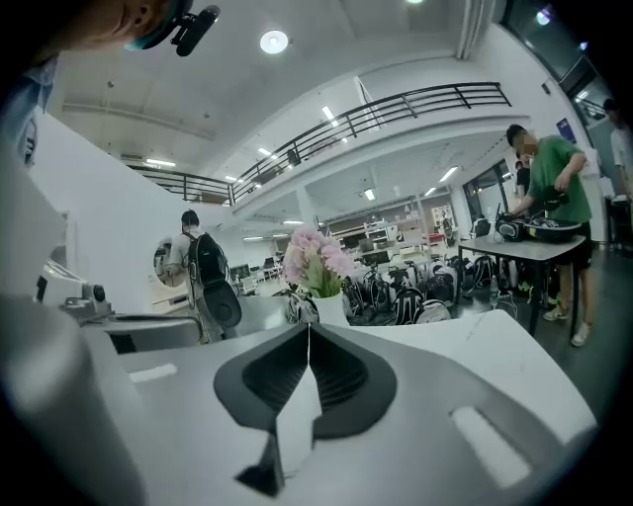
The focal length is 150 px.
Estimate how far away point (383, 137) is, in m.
2.075
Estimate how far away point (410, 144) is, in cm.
195.8
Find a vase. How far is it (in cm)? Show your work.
Position in the image: (332, 311)
Edges: (320, 314), (343, 309)
Size in the image = sqrt((343 - 320)^2 + (314 - 309)^2) = 24 px
Real size: about 4.5 cm
Depth = focal length * real size / size in the image = 150 * 4.5 / 24 = 28.1 cm
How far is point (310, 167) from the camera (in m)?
2.749
